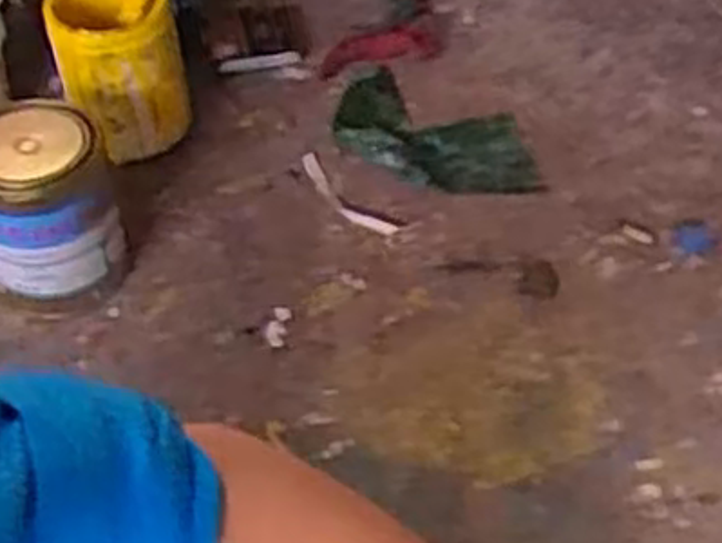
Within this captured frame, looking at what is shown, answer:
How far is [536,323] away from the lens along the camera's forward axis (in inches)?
38.25

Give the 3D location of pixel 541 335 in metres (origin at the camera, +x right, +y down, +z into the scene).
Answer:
(0.139, 0.049, 0.961)

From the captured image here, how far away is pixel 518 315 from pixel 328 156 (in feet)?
0.777

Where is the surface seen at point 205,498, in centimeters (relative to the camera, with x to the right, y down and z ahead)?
(-3.9, 5.7, 31.2)

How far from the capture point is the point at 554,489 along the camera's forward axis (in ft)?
2.788

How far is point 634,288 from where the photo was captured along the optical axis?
984 mm

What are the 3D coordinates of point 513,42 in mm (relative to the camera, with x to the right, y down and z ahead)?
(145, -218, 1210)

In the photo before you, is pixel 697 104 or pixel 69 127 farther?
pixel 697 104

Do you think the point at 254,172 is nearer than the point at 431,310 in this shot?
No

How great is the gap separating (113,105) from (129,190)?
76 millimetres

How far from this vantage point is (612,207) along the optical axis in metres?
1.043

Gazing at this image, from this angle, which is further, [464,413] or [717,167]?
[717,167]

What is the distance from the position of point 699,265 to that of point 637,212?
0.238ft

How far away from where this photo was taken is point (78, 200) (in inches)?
36.03

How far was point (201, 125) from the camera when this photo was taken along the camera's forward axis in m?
1.141

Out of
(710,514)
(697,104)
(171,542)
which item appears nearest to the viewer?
(171,542)

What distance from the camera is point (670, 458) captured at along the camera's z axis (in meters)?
0.868

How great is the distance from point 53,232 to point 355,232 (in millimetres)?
246

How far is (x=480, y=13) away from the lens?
124.8 centimetres

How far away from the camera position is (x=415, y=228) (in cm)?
103.0

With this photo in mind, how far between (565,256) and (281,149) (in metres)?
0.272

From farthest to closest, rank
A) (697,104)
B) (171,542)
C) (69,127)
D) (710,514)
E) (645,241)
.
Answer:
(697,104), (645,241), (69,127), (710,514), (171,542)

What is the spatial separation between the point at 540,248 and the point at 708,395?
0.618ft
